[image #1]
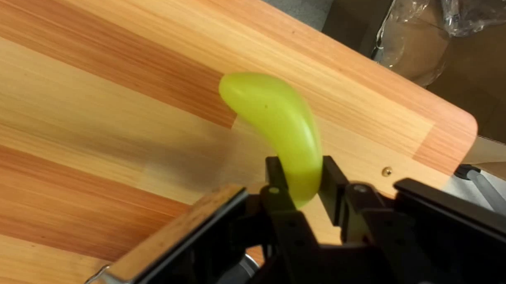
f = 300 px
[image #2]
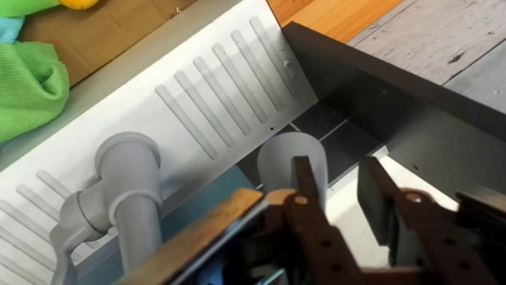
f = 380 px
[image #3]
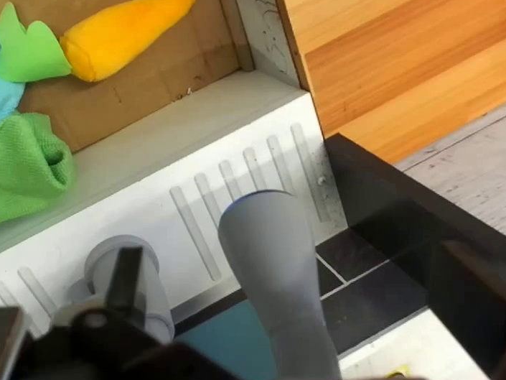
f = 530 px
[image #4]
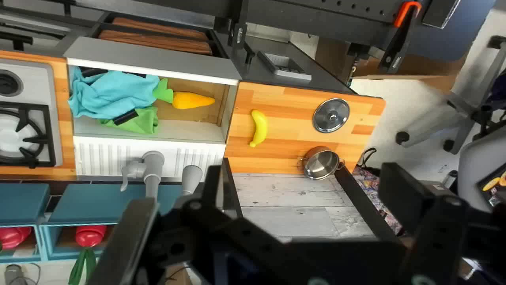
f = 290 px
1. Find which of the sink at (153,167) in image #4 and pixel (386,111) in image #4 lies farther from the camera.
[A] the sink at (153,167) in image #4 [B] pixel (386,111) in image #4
[B]
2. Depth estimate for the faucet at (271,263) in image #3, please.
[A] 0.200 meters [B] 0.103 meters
[A]
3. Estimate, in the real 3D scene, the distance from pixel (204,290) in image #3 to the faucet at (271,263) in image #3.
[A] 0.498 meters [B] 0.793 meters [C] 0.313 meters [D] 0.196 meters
[D]
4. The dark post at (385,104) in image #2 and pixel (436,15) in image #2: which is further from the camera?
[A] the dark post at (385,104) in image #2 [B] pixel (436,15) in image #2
[B]
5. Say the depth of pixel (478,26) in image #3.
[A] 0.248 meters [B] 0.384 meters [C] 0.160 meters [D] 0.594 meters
[B]
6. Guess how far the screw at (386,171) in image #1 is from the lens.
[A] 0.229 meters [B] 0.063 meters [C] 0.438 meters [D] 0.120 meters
[A]
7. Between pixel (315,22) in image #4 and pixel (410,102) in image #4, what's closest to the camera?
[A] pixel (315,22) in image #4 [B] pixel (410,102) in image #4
[A]
